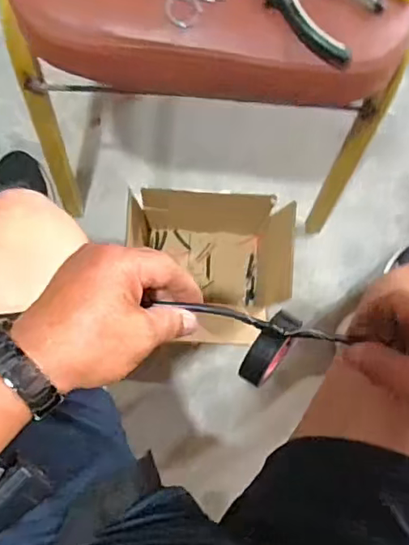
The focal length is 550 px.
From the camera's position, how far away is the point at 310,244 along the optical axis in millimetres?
937

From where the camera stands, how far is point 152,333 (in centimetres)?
34.0

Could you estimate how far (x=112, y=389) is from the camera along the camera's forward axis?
0.835 m

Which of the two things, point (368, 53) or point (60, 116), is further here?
point (60, 116)

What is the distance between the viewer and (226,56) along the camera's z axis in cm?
52.0

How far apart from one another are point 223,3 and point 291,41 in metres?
0.066

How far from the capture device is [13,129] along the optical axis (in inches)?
38.64

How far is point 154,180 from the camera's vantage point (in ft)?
3.159

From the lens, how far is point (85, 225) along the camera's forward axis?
0.918m

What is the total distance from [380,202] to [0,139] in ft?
2.124

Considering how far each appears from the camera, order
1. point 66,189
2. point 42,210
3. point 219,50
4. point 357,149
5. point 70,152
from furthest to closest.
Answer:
point 70,152, point 66,189, point 357,149, point 219,50, point 42,210

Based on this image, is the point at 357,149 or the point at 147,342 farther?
the point at 357,149

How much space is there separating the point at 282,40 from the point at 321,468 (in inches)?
14.77

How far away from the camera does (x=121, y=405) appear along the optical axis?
829 mm

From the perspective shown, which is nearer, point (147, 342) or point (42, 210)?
point (147, 342)

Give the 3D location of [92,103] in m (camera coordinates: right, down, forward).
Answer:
(-0.188, -0.276, 0.985)

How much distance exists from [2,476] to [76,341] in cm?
9.7

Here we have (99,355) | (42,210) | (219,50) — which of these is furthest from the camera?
(219,50)

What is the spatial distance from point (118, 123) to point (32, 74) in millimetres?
323

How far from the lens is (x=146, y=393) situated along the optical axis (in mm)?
842

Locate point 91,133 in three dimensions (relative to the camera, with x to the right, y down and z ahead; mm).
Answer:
(-189, -226, 974)

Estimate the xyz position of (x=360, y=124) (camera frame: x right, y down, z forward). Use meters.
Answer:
(0.193, -0.178, 0.719)

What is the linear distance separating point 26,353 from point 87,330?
3.6 cm
